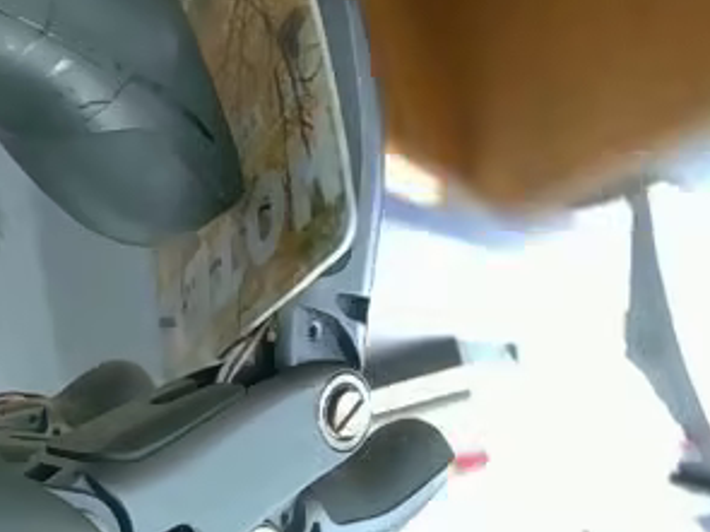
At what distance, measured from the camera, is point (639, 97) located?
22.8cm

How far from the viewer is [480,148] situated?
249 mm

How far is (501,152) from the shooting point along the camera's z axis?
0.247 meters

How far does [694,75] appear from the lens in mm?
221
